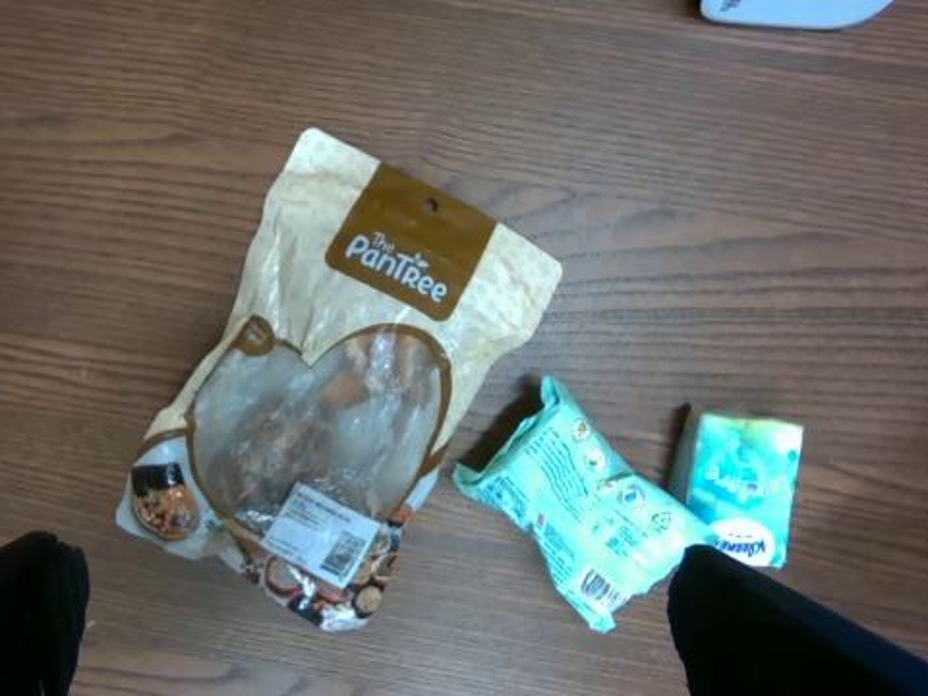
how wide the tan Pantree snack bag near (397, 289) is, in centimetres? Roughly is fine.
13 centimetres
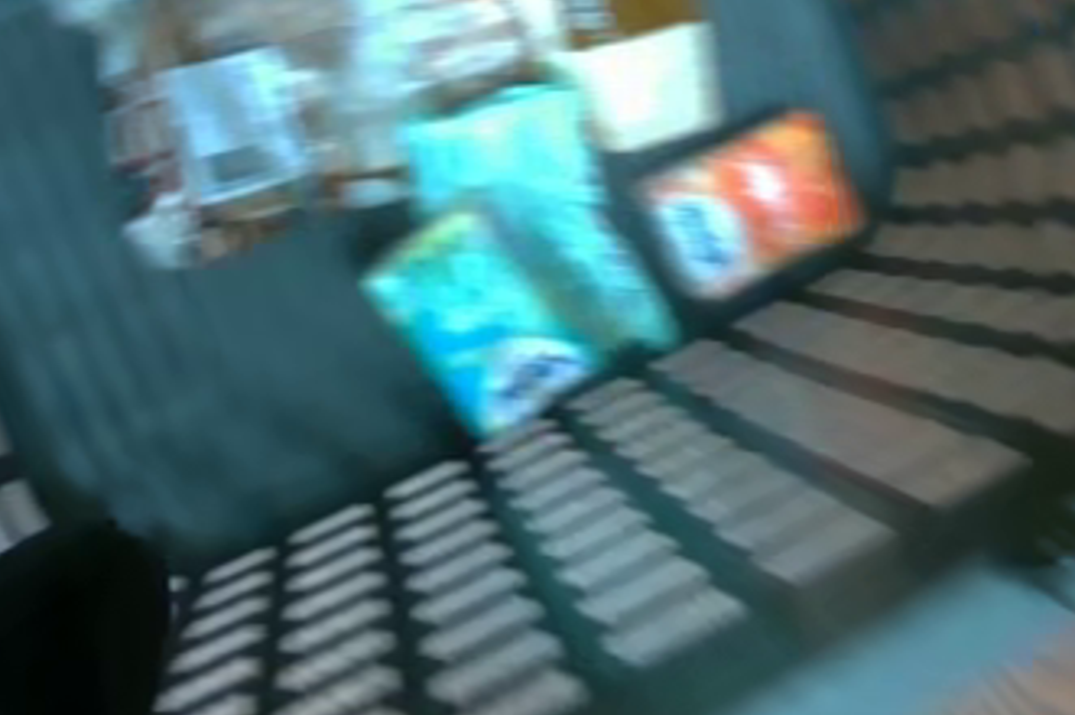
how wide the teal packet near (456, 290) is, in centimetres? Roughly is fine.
5 centimetres
